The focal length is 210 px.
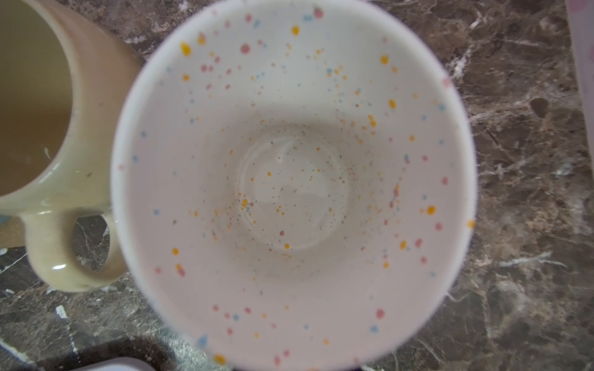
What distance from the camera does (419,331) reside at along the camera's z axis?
181mm

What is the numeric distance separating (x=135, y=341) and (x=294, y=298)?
7.37 inches

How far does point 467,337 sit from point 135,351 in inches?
11.27

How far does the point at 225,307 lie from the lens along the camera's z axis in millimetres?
60

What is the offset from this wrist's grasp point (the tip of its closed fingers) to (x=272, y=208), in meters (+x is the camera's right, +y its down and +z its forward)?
(-0.014, -0.036, 0.041)

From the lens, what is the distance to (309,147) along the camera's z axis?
13.4cm

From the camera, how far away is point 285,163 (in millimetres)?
136

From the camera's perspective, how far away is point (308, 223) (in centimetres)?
13.5

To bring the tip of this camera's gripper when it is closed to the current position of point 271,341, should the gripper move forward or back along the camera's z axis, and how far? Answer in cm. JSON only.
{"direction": "back", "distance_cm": 3.9}

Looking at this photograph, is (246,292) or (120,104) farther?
(120,104)

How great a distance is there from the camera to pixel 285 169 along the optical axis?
0.136 metres

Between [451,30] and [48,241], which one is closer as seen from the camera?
[48,241]

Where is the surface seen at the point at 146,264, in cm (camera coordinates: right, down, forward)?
(-3.5, 1.8, 4.9)

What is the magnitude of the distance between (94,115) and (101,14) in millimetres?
163

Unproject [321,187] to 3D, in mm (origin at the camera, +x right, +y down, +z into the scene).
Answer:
(17, 1, 135)

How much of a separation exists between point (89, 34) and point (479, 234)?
11.27 inches

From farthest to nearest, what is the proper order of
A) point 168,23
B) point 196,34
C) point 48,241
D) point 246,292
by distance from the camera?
point 168,23, point 48,241, point 246,292, point 196,34

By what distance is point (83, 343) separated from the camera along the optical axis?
176mm

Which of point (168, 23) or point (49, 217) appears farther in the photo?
point (168, 23)

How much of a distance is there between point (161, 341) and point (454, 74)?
1.083 feet

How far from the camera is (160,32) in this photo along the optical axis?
177 mm

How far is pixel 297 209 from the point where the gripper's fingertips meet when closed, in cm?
5.5

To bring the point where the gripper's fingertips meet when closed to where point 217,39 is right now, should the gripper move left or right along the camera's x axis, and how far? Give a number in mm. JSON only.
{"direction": "left", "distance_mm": 19}

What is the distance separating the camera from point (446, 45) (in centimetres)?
18.2

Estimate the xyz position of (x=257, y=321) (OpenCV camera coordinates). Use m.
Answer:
(-0.011, 0.037, 0.061)

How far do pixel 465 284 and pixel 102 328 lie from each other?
12.35 inches

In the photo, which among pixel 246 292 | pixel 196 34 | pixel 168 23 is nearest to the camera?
pixel 196 34
